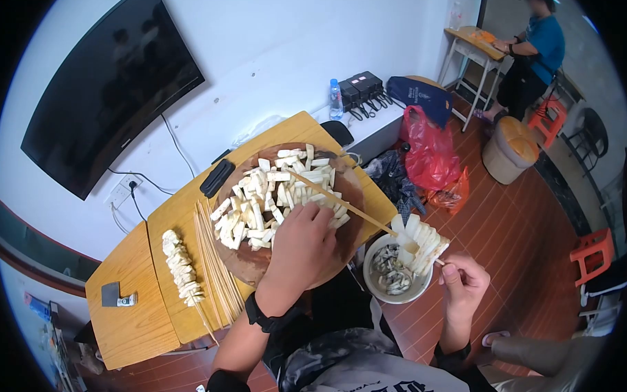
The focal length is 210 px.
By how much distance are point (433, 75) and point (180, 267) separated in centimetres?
180.7

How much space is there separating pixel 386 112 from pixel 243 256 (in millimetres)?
969

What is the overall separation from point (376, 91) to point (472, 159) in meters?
0.973

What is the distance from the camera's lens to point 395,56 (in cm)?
114.1

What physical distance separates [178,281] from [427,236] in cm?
47.9

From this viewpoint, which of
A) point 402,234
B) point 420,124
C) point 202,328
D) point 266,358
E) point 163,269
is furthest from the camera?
point 420,124

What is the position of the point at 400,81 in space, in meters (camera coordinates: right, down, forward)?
(0.535, -0.709, 1.097)

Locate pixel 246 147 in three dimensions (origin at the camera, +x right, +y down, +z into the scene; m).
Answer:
(-0.186, -0.133, 0.559)

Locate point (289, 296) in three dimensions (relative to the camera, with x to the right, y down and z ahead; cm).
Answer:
(-3.3, 13.8, 26.7)

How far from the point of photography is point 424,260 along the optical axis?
0.220 metres

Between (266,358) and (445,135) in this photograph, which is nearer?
(266,358)

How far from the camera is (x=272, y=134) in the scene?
0.560 meters

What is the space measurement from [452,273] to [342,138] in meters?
0.809

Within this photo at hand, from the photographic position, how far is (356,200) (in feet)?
1.277

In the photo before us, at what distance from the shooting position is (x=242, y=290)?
15.57 inches

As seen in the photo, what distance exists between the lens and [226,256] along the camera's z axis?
1.262 feet

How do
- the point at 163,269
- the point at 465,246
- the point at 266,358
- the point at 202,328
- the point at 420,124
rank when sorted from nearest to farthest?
the point at 202,328, the point at 163,269, the point at 266,358, the point at 420,124, the point at 465,246

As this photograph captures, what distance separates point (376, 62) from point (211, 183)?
1.160 metres

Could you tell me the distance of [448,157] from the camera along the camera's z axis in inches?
42.58

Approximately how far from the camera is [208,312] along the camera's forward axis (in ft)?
1.231

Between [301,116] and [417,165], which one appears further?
[417,165]

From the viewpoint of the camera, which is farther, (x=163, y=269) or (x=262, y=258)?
(x=163, y=269)

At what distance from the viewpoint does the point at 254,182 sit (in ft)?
1.331
